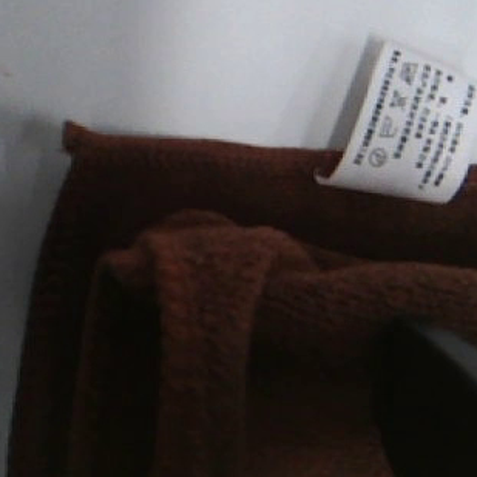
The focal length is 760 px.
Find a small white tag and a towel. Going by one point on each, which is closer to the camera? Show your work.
Small white tag: pixel (409, 147), depth: about 15.8 cm
Towel: pixel (196, 440), depth: about 10.1 cm
Compare the depths: 10.1 < 15.8
Answer: towel
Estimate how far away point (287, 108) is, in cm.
15.4
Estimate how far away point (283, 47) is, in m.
0.153
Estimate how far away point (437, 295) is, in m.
0.122
